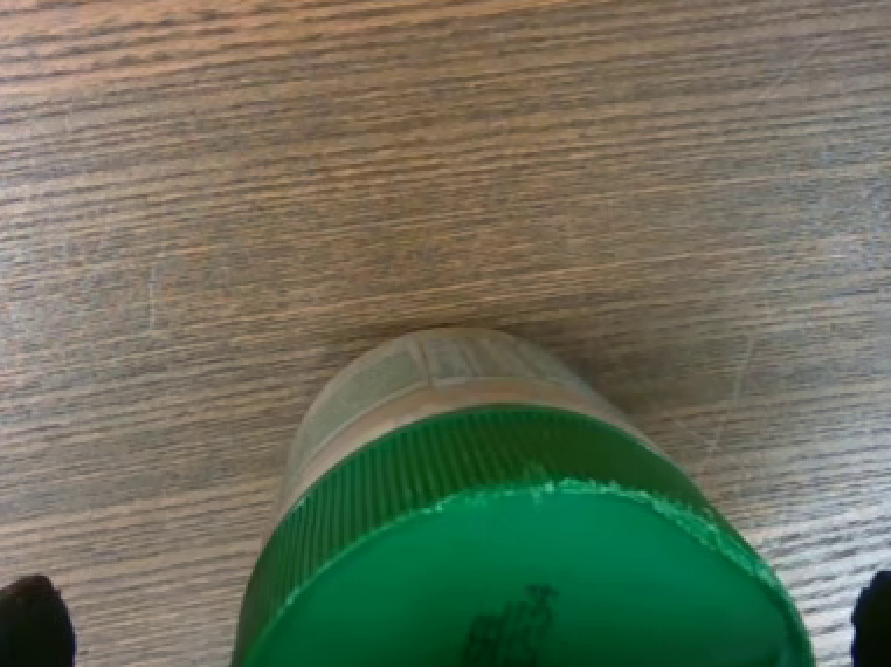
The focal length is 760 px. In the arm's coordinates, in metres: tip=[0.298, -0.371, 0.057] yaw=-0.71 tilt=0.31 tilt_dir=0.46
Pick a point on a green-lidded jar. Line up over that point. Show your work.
Green-lidded jar: at (515, 609)
Spot straight below the gripper: (460, 619)
Gap right in the image ≈ 0.003 m
Gap up in the image ≈ 0.010 m
Image right, in the arm's axes = (cos(yaw), sin(yaw)) = (cos(-0.71), sin(-0.71)) = (0.758, -0.652)
Image up, in the arm's axes = (-sin(yaw), cos(yaw)) = (0.652, 0.758)
Move = gap right × image right + gap up × image up = 0.003 × (0.758, -0.652) + 0.010 × (0.652, 0.758) = (0.009, 0.006) m
Goal = tip + move = (0.298, -0.371) + (0.009, 0.006) = (0.307, -0.365) m
Distance to move = √(0.009² + 0.006²) = 0.011 m
Lined up to begin with (within 0.02 m)? 0.011 < 0.02, so yes
